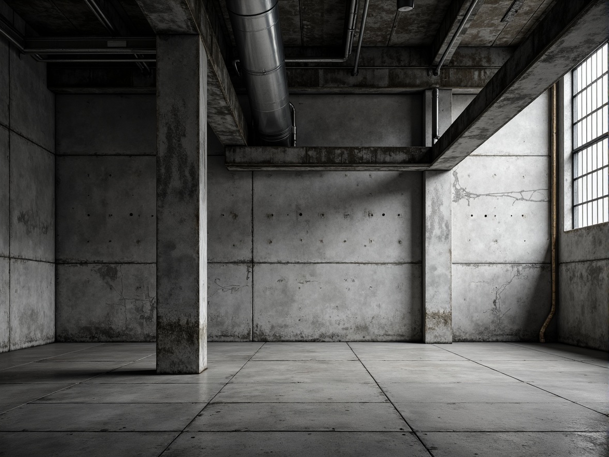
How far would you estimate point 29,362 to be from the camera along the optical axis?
31.1 ft

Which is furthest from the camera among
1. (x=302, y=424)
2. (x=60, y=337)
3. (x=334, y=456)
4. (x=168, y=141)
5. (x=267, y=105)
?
(x=60, y=337)

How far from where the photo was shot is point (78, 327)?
13.5 metres

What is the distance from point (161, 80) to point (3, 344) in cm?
679

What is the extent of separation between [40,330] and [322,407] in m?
9.38

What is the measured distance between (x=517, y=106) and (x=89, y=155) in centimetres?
1025

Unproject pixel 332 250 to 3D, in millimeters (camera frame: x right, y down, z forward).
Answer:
(712, 560, 13680)

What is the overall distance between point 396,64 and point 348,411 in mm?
9778

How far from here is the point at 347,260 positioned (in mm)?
13672

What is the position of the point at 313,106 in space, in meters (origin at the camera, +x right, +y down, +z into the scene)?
(0.23, -3.16, 13.93)

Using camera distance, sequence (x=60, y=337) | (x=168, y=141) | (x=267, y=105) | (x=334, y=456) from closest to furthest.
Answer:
(x=334, y=456) < (x=168, y=141) < (x=267, y=105) < (x=60, y=337)

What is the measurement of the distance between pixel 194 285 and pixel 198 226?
0.89 metres

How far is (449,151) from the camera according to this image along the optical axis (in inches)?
446

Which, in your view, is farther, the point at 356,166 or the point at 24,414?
the point at 356,166

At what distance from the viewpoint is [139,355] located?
10.5 m

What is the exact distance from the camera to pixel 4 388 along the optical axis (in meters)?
7.00

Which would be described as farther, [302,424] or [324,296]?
[324,296]

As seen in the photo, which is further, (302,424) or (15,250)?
(15,250)

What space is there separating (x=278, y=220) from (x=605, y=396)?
28.5 ft

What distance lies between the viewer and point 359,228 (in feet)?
45.0

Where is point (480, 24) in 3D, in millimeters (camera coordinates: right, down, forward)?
(3900, -4515, 11947)

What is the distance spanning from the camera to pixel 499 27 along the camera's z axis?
39.5ft

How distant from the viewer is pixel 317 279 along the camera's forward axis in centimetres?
1363
